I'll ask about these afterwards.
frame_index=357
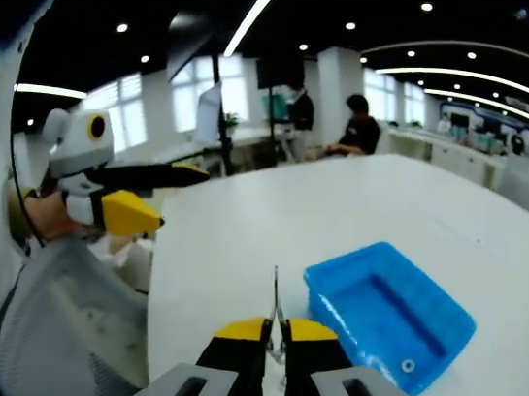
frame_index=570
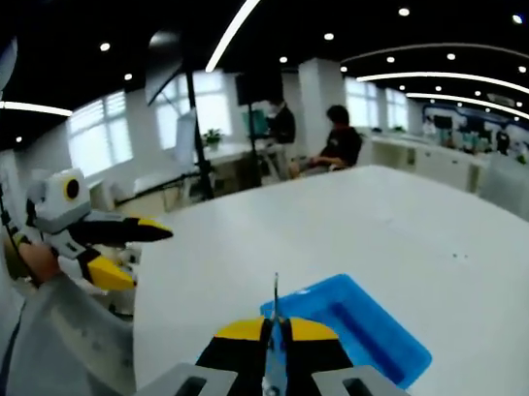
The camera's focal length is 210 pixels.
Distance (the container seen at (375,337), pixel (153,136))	165 in
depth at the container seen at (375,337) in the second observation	7 in
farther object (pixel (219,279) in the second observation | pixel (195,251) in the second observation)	Pixel (195,251) in the second observation
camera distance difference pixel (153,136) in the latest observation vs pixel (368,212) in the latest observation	114 in
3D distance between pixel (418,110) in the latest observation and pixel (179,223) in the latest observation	285 in
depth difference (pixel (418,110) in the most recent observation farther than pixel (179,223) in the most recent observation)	164 in
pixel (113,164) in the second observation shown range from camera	126 in
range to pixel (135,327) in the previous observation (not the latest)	8 in
